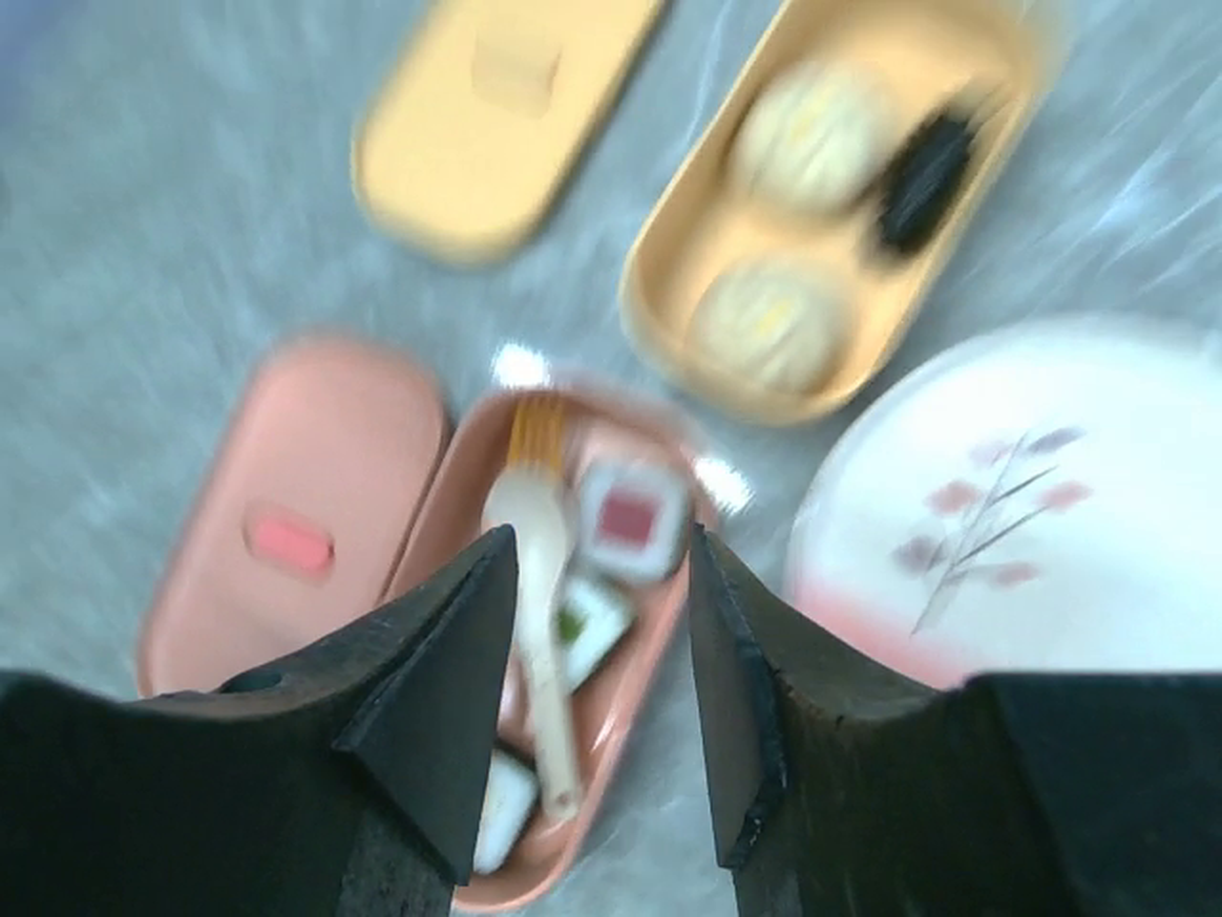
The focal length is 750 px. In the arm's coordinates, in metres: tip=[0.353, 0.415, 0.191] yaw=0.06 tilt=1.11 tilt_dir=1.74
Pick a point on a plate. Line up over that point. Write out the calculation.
Plate: at (1016, 514)
Where the gripper would land: (696, 585)
Error right in the picture: about 0.121 m
Error up in the picture: about 0.025 m
Picture right, in the arm's axes = (cos(yaw), sin(yaw)) = (cos(0.06), sin(0.06)) = (0.998, 0.060)
Picture up, in the arm's axes = (-sin(yaw), cos(yaw)) = (-0.060, 0.998)
Move = error right * picture right + error up * picture up = 0.121 * (0.998, 0.060) + 0.025 * (-0.060, 0.998) = (0.119, 0.032) m
Goal = tip + move = (0.353, 0.415) + (0.119, 0.032) = (0.472, 0.447) m
Length of the move = sqrt(0.119^2 + 0.032^2) = 0.123 m
Lined up already (within 0.02 m)? 0.123 >= 0.02, so no
